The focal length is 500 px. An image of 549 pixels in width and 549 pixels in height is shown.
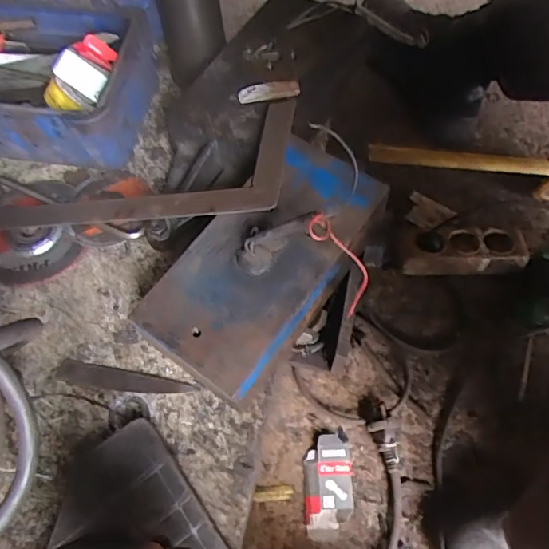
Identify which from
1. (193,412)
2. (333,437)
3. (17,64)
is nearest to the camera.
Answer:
(193,412)

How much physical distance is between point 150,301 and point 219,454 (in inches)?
4.02

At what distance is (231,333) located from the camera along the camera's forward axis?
0.282m

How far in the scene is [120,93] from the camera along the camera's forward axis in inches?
13.71

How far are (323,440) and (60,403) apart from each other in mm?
345

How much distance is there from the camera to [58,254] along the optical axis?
1.191 feet

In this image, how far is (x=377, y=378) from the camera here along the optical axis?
61.9cm

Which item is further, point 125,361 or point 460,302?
point 460,302

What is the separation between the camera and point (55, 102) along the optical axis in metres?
0.355

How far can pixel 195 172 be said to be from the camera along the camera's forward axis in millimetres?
362

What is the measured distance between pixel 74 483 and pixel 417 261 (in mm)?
491

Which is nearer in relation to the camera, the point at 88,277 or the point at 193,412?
the point at 193,412

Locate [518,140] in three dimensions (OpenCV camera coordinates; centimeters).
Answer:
(37.6, -20.6, 76.6)

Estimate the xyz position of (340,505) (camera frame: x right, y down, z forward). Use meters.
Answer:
(0.073, 0.255, 0.549)

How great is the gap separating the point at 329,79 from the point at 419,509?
45.8cm

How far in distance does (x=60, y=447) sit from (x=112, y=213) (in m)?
0.154

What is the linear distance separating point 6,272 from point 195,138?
0.166 m

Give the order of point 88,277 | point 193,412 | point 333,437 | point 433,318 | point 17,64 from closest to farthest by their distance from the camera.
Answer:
point 193,412
point 88,277
point 17,64
point 333,437
point 433,318

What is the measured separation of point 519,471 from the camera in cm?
56.0

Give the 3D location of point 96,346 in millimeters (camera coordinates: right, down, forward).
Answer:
(-120, 49, 337)

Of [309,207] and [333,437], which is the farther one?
[333,437]

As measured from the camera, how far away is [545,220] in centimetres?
70.2

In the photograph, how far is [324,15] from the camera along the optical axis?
393 millimetres
